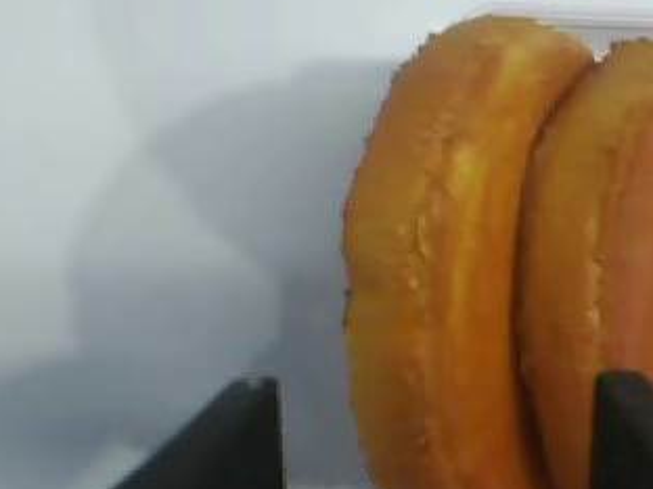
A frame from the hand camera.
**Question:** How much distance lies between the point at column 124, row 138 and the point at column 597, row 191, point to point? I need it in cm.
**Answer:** The point at column 124, row 138 and the point at column 597, row 191 sit about 12.2 centimetres from each other.

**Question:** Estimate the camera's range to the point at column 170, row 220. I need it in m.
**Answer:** The z-distance from the camera to the point at column 170, row 220 is 0.243 metres.

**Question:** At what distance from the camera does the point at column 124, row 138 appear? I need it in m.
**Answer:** The z-distance from the camera to the point at column 124, row 138 is 0.241 metres.

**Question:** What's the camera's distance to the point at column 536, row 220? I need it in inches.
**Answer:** The z-distance from the camera to the point at column 536, row 220 is 6.4 inches.

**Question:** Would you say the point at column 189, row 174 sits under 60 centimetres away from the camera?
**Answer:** Yes.

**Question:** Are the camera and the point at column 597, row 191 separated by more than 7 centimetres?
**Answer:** Yes.

